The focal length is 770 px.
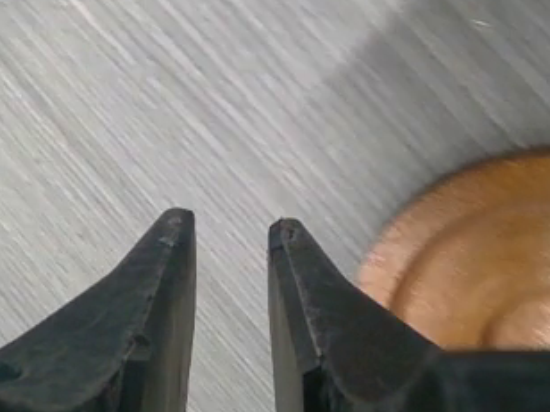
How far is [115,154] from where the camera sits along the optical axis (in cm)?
23.4

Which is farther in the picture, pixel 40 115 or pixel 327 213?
pixel 40 115

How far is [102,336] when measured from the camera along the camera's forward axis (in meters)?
0.087

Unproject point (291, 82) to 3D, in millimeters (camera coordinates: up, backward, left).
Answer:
(34, -208, -5)

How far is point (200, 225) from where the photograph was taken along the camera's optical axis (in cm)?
23.2

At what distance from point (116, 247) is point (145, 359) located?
16.8 cm

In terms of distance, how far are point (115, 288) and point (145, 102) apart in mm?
129

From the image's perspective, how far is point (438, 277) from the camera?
20.3 cm

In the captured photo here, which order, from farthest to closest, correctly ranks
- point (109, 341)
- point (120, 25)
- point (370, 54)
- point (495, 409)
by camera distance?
point (120, 25)
point (370, 54)
point (109, 341)
point (495, 409)

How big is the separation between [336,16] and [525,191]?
2.53 inches

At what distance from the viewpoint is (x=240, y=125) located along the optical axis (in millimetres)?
217

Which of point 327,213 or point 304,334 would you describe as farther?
point 327,213

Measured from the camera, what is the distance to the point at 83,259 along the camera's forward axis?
0.252 meters

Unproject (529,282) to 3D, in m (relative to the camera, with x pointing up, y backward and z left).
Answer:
(-0.019, -0.197, -0.063)

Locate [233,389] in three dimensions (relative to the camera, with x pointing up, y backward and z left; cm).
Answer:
(-5.7, -24.8, 1.3)

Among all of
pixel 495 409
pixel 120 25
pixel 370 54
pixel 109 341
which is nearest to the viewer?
pixel 495 409

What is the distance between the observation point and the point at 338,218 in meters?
0.217

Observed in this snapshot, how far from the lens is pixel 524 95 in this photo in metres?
0.190

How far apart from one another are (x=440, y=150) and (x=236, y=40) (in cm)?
6.2

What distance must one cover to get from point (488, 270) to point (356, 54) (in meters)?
0.064

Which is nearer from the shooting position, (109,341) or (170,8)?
(109,341)

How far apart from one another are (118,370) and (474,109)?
0.141 metres

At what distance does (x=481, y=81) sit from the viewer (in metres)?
0.192
